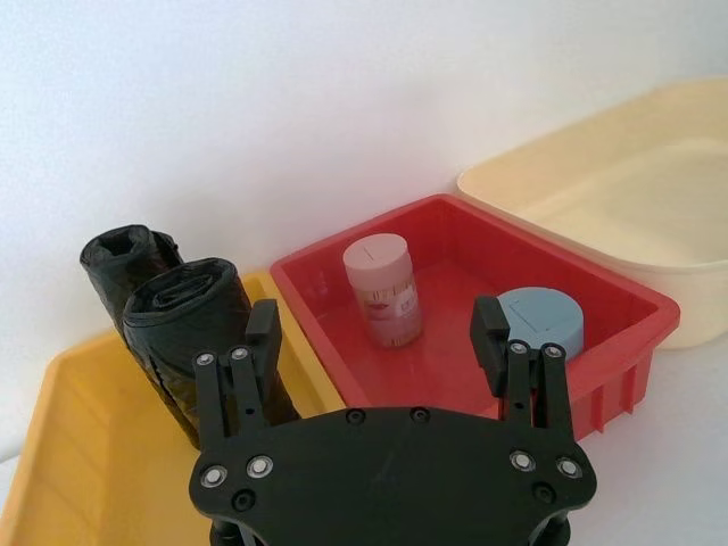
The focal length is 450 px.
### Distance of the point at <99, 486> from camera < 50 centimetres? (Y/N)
Y.

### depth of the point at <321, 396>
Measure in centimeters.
25.3

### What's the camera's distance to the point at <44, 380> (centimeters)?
33.5

